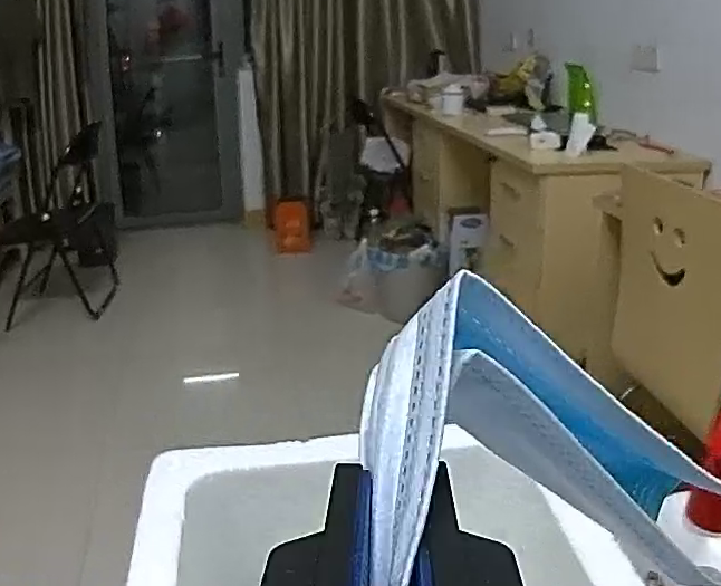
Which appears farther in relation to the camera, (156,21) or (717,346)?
(156,21)

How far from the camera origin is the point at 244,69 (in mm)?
3561

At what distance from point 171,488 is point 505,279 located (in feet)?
6.075

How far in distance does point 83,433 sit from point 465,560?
2.012 metres

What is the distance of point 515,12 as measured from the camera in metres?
2.989

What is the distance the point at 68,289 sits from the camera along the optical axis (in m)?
2.926

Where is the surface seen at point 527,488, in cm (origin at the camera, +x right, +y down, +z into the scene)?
(7.0, 8.3, 27.7)

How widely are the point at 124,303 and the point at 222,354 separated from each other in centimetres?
69.5

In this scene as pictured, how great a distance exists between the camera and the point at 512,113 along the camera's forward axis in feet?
8.228

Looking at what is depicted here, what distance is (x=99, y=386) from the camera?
2143 mm

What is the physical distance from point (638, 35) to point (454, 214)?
0.953 m

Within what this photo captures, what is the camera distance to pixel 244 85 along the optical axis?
3.578 m

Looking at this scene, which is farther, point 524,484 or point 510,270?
point 510,270

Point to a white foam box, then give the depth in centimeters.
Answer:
(160, 534), 24.2 centimeters

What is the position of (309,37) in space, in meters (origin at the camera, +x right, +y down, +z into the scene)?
(-0.270, -1.323, 3.388)

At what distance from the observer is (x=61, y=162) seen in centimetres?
240.5

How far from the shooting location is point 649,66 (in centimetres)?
202.4

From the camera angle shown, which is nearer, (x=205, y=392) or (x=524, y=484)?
(x=524, y=484)

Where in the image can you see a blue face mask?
(494, 400)
